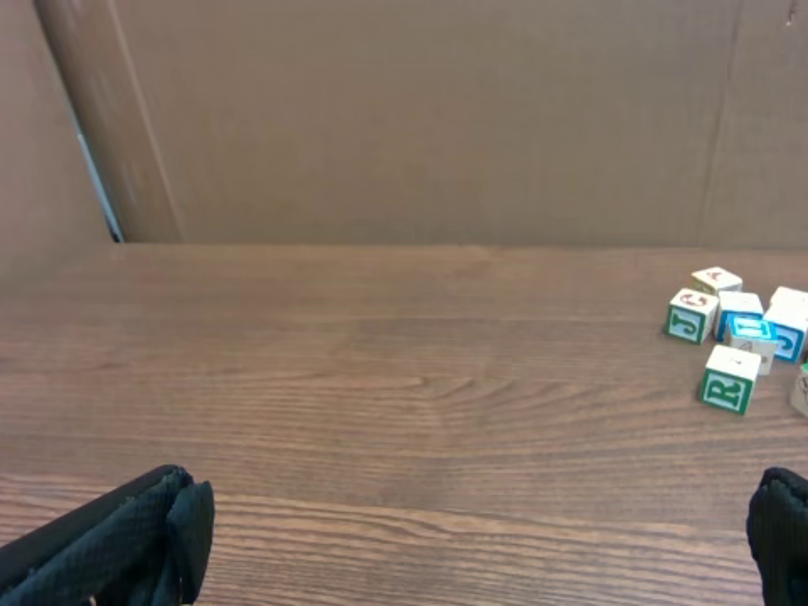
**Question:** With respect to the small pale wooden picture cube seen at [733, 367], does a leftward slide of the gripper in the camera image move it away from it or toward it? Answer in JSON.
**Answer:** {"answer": "away from it"}

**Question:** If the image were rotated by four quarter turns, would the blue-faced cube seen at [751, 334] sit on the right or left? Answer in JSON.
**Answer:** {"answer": "right"}

